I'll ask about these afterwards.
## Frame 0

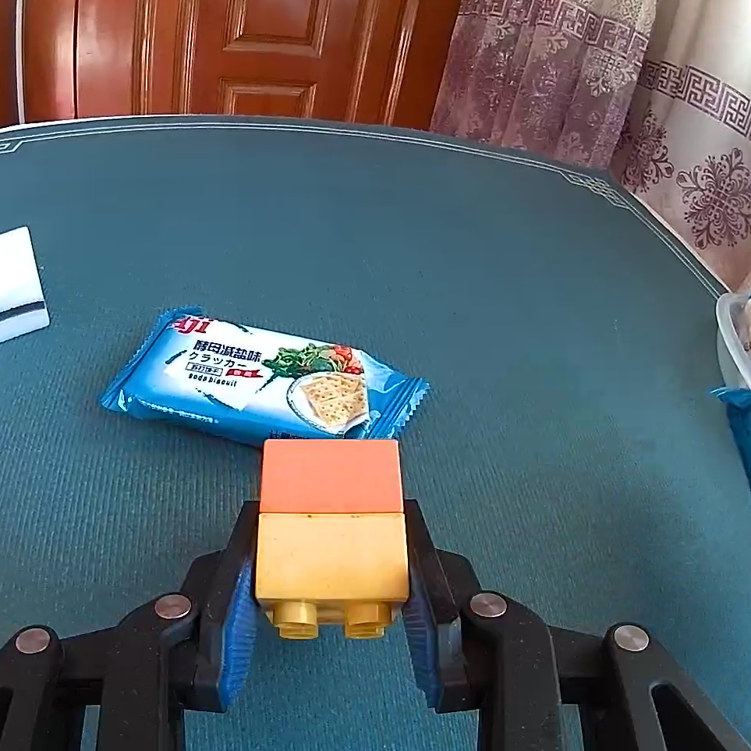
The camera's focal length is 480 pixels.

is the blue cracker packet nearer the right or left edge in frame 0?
left
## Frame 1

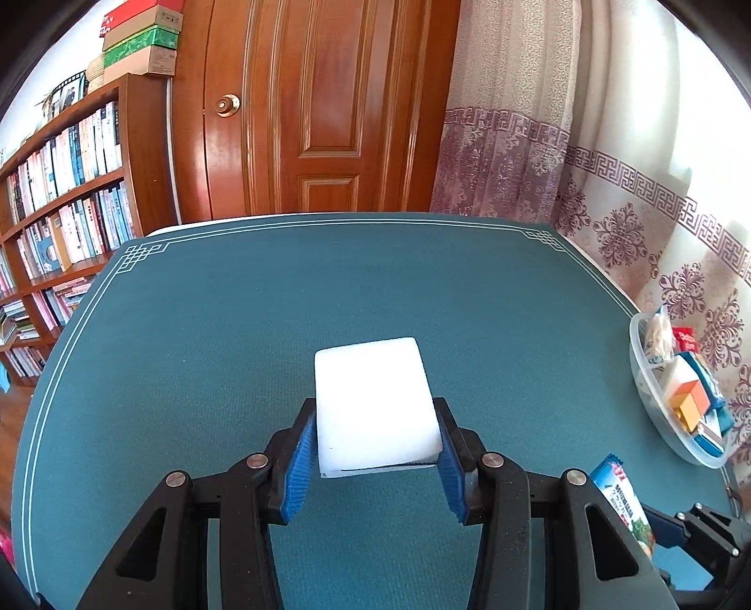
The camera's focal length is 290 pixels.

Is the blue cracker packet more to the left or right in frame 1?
right
